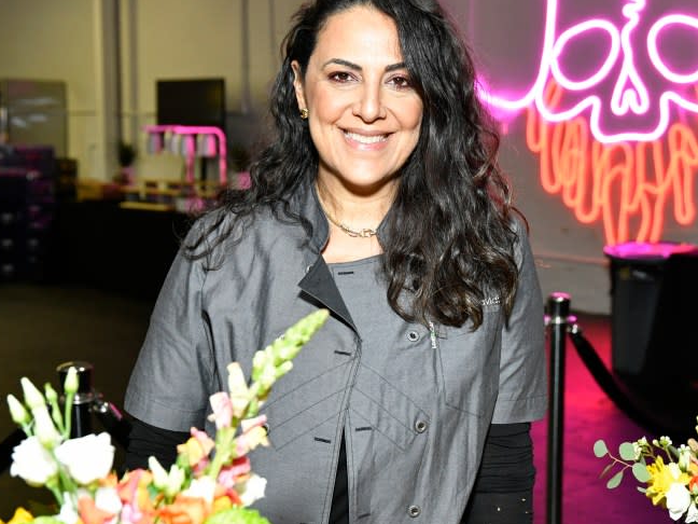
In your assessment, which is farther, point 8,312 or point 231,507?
point 8,312

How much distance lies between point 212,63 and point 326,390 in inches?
421

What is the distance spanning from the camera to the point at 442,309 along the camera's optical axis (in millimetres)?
1523

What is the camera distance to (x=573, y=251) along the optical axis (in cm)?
869

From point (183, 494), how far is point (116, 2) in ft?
42.6

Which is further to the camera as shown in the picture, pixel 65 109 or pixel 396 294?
pixel 65 109

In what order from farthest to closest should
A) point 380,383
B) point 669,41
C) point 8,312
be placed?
point 8,312 > point 669,41 > point 380,383

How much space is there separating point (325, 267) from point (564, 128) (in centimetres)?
730

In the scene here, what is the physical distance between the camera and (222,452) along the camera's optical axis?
75 centimetres

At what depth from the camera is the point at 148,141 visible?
12.3 metres

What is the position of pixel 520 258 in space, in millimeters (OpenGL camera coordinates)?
(269, 6, -1628)

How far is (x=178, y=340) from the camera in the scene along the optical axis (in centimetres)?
153

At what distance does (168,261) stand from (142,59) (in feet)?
12.1

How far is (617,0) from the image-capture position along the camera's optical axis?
8.16m

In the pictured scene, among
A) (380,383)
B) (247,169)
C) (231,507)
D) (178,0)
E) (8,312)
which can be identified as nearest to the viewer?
(231,507)

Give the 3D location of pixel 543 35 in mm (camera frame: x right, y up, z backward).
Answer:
(1640, 1913, -8754)

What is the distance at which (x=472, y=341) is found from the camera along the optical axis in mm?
1535

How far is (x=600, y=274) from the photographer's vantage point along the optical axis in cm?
855

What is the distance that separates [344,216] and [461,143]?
8.6 inches

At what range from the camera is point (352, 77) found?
1520mm

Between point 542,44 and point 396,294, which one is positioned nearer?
point 396,294

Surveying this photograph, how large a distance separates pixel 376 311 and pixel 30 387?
83 centimetres

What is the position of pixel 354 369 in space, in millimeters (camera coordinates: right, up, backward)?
(9, -153, -1494)
